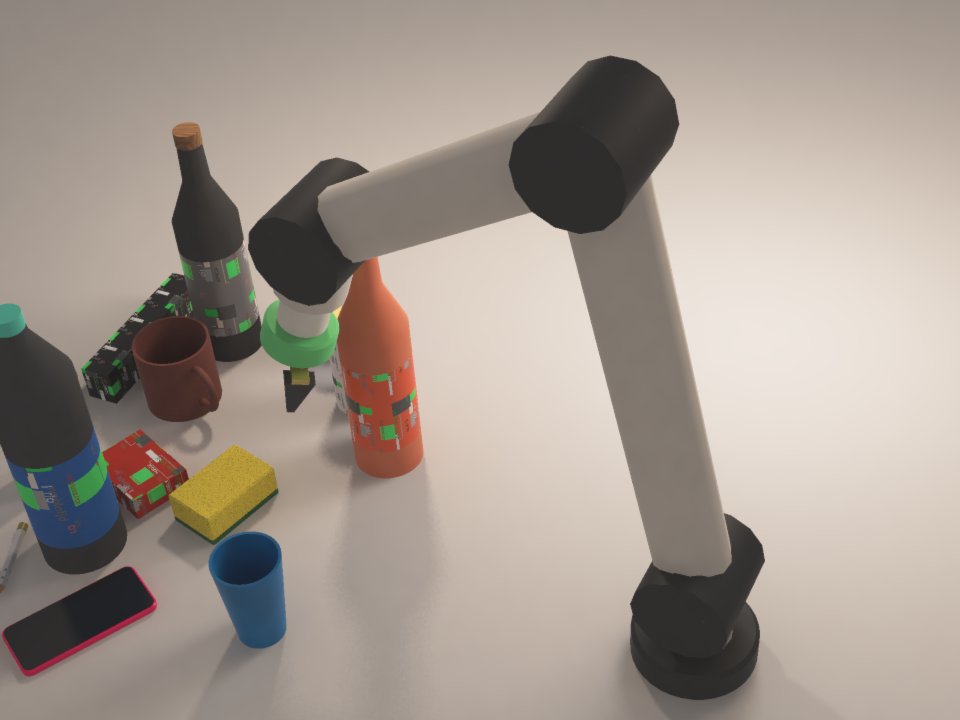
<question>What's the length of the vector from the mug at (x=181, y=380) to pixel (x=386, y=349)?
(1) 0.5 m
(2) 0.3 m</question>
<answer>(2) 0.3 m</answer>
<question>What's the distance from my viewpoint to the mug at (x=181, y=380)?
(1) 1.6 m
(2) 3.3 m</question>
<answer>(1) 1.6 m</answer>
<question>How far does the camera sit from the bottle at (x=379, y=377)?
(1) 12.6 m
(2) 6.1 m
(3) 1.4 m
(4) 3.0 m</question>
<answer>(3) 1.4 m</answer>
